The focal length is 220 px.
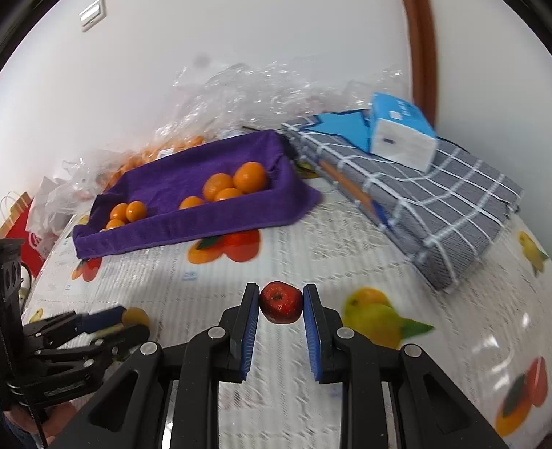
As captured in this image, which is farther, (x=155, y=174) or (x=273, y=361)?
(x=155, y=174)

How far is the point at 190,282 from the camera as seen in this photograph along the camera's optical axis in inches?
8.09

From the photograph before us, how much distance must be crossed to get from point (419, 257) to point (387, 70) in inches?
20.61

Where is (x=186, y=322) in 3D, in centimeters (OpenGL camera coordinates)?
(-7.9, -8.5, -17.2)

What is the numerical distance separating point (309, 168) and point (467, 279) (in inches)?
9.89

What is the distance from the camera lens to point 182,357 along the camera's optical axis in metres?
0.07

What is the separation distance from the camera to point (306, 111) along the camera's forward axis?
0.42 m

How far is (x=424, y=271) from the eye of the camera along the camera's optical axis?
15.6 centimetres

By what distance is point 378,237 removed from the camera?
204mm

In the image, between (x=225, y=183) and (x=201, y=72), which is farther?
(x=201, y=72)

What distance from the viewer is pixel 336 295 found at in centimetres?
16.9

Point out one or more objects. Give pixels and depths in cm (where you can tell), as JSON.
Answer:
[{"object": "blue-and-white tissue pack", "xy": [400, 135], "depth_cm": 23.5}, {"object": "red paper bag", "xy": [26, 237]}, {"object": "folded grey checked cloth", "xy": [440, 219], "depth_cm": 16.5}, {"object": "small red apple-like fruit", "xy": [281, 303], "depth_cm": 11.0}]

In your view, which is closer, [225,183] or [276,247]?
[276,247]

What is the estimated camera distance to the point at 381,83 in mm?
434

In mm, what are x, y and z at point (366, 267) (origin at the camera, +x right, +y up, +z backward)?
(79, -38, -182)

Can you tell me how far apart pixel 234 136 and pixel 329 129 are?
0.17 m

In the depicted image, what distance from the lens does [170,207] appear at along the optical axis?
308mm

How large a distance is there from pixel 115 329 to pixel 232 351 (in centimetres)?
13.2
